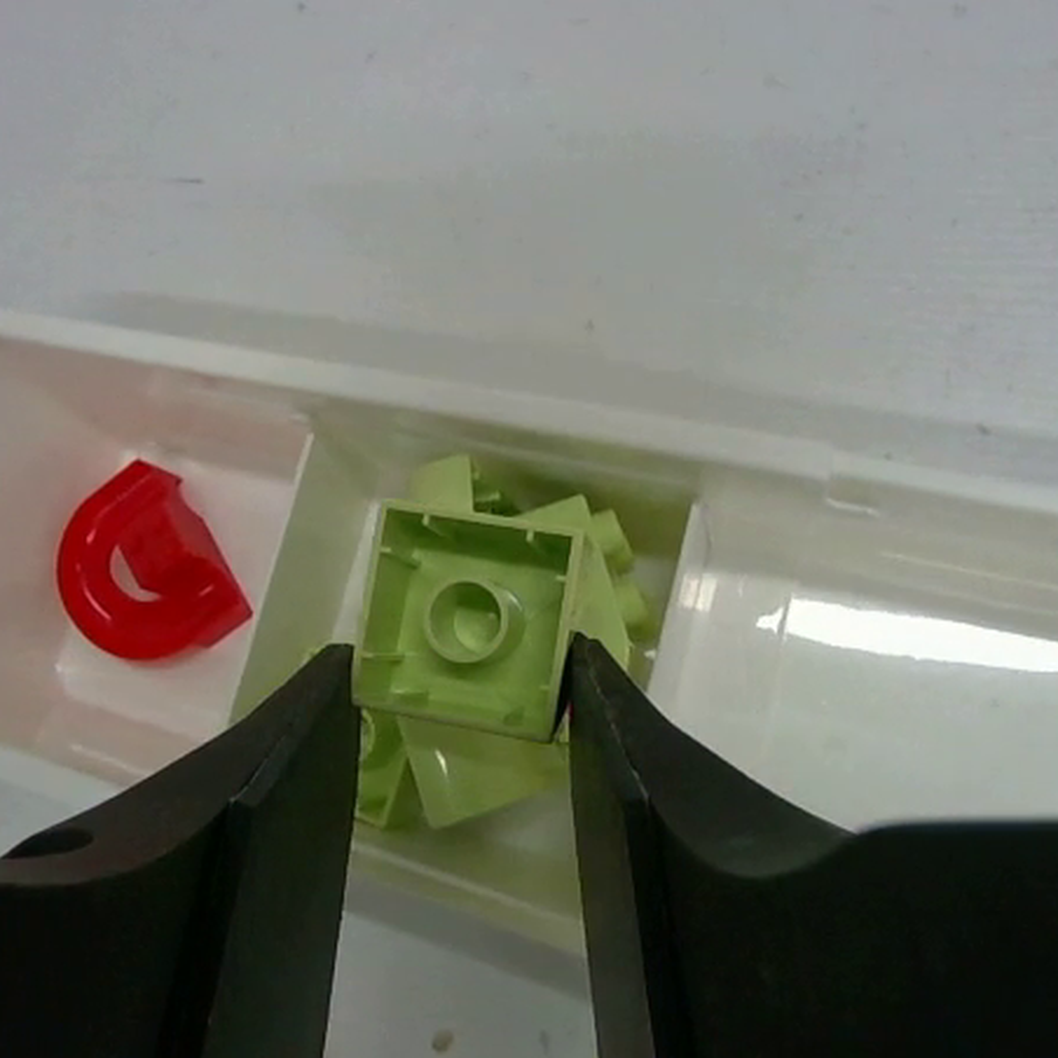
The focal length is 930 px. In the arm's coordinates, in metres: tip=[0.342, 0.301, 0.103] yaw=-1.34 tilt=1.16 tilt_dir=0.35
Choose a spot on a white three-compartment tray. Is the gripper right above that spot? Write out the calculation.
White three-compartment tray: at (963, 497)
Going straight down, the gripper lands at: (466, 661)
Offset right in the picture ≈ 0.080 m
Offset up in the picture ≈ 0.024 m
Picture right, in the arm's axes = (cos(yaw), sin(yaw)) = (cos(-1.34), sin(-1.34)) = (0.229, -0.973)
Picture up, in the arm's axes = (-sin(yaw), cos(yaw)) = (0.973, 0.229)
Move = offset right × picture right + offset up × picture up = 0.080 × (0.229, -0.973) + 0.024 × (0.973, 0.229) = (0.042, -0.072) m
New position = tip + move = (0.342, 0.301) + (0.042, -0.072) = (0.384, 0.229) m
Distance to move = √(0.042² + (-0.072)²) = 0.083 m
Lined up (within 0.02 m)? 0.083 ≥ 0.02, so no
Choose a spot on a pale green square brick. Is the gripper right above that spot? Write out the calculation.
Pale green square brick: at (466, 619)
Going straight down, the gripper lands at: (466, 661)
Offset right in the picture ≈ 0.004 m
Offset up in the picture ≈ 0.005 m
Picture right, in the arm's axes = (cos(yaw), sin(yaw)) = (cos(-1.34), sin(-1.34)) = (0.229, -0.973)
Picture up, in the arm's axes = (-sin(yaw), cos(yaw)) = (0.973, 0.229)
Move = offset right × picture right + offset up × picture up = 0.004 × (0.229, -0.973) + 0.005 × (0.973, 0.229) = (0.006, -0.003) m
New position = tip + move = (0.342, 0.301) + (0.006, -0.003) = (0.348, 0.298) m
Distance to move = √(0.006² + (-0.003)²) = 0.007 m
Lined up (within 0.02 m)? 0.007 < 0.02, so yes
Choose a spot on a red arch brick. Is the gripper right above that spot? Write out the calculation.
Red arch brick: at (146, 562)
Going straight down, the gripper lands at: (466, 661)
Offset right in the picture ≈ -0.101 m
Offset up in the picture ≈ 0.037 m
Picture right, in the arm's axes = (cos(yaw), sin(yaw)) = (cos(-1.34), sin(-1.34)) = (0.229, -0.973)
Picture up, in the arm's axes = (-sin(yaw), cos(yaw)) = (0.973, 0.229)
Move = offset right × picture right + offset up × picture up = -0.101 × (0.229, -0.973) + 0.037 × (0.973, 0.229) = (0.013, 0.107) m
New position = tip + move = (0.342, 0.301) + (0.013, 0.107) = (0.355, 0.408) m
Distance to move = √(0.013² + 0.107²) = 0.108 m
Lined up (within 0.02 m)? 0.108 ≥ 0.02, so no
